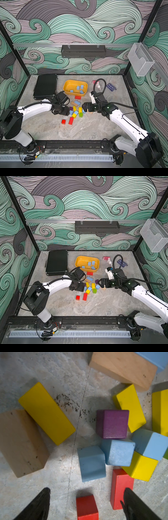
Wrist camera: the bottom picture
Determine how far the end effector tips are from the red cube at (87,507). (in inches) 2.3 inches
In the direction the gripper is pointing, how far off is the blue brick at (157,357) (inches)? 2.7 inches
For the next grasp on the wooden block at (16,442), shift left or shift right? left
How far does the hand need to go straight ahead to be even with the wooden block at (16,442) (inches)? 0.6 inches
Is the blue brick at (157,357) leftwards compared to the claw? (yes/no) no
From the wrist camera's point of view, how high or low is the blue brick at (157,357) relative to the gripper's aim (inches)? up 4.5 inches
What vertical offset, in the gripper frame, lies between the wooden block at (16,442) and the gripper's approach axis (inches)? up 1.8 inches
